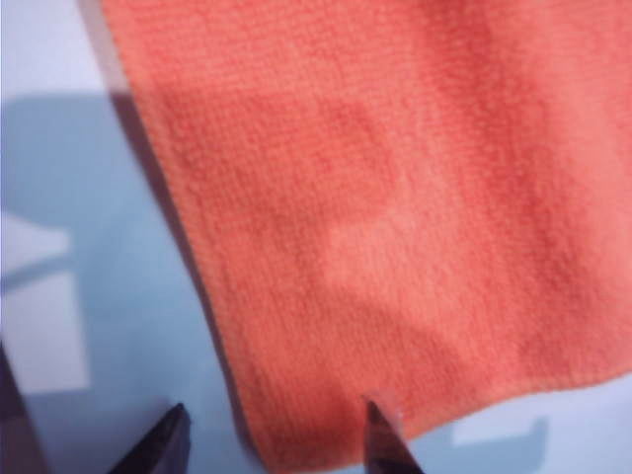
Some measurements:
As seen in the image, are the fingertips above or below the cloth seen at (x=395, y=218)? In the image, the fingertips are below the cloth seen at (x=395, y=218).
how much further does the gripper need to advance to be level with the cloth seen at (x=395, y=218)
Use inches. 1.2 inches.
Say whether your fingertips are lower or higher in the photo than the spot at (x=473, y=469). In the photo, the fingertips appear higher than the spot at (x=473, y=469).
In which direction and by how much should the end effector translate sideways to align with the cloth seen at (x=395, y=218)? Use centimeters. 2.6 centimeters right, roughly.
